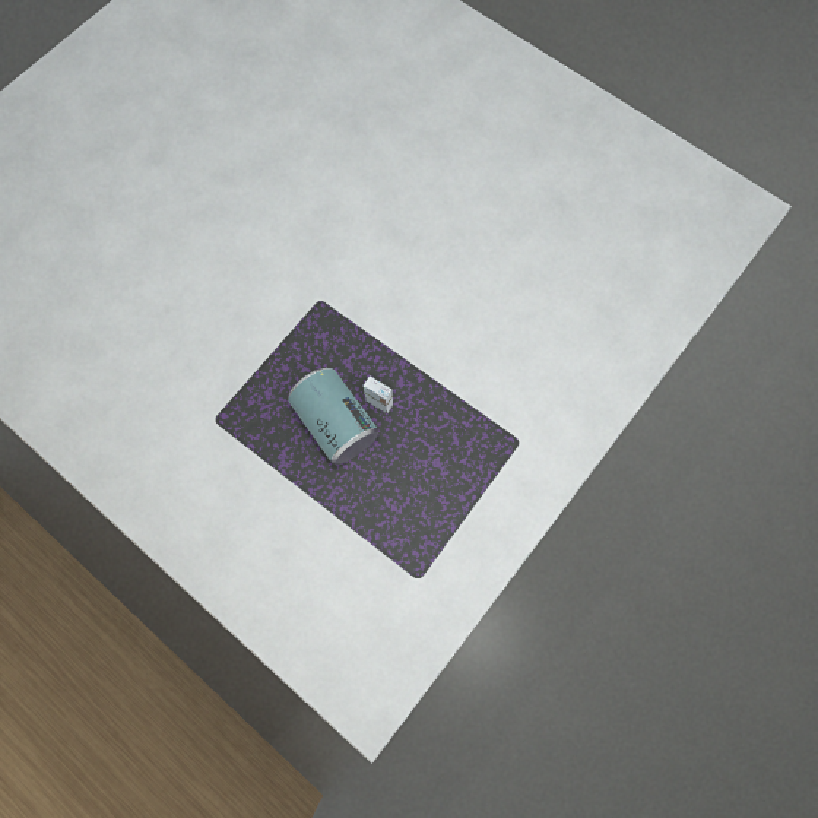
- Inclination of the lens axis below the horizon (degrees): 73
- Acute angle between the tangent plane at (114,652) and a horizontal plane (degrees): 90
